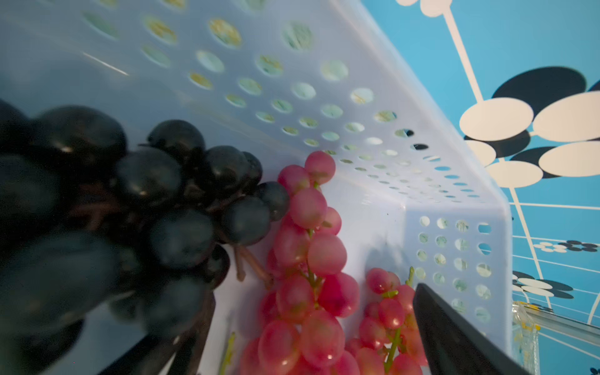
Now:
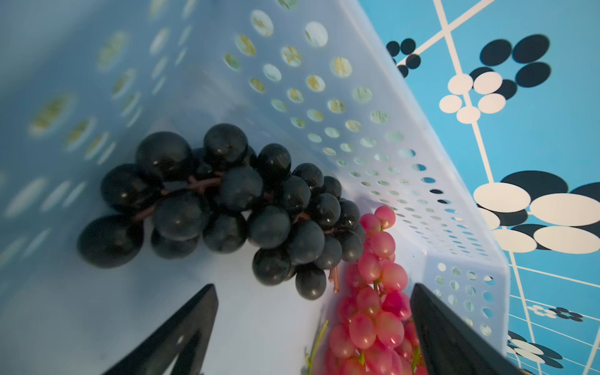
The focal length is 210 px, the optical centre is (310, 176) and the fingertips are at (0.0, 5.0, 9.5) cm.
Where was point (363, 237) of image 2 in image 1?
[282, 202]
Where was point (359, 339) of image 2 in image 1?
[271, 363]
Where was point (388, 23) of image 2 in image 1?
out of view
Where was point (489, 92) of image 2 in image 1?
out of view
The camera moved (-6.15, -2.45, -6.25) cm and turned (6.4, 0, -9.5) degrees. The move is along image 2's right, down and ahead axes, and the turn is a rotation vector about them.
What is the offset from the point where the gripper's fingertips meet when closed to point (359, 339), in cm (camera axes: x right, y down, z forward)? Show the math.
Same point in image 1: (271, 363)
Lens distortion: small
With the camera's turn undone = (271, 363) rotated by (-6.4, 0, 9.5) degrees = (231, 399)
Shift in x = 231 − 359 = -128 px
Pixels from centre = 231 − 310 = -79 px
Depth = (focal length × move right − pixels from centre × move ahead) / shift = (210 × (-6.15) − (-79) × (-6.25)) / (-128) = (-1291.5 − 493.75) / (-128) = -1785.25 / (-128) = 13.9 cm
Right of the camera ≈ 3.2 cm
Down from the camera ≈ 10.1 cm
Offset = (right, down, depth) − fingertips = (3.2, 10.1, 13.9) − (0.0, 5.0, 9.5) = (3.2, 5.1, 4.4) cm
Between the fingers? no
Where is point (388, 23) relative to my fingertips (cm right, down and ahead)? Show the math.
Same point in image 1: out of view, so can't triangulate
Estimated depth ≈ 20.4 cm
Right of the camera ≈ 7.6 cm
Down from the camera ≈ -13.8 cm
Offset = (right, down, depth) − fingertips = (7.6, -13.8, 20.4) − (0.0, 5.0, 9.5) = (7.6, -18.8, 10.9) cm
Between the fingers? no
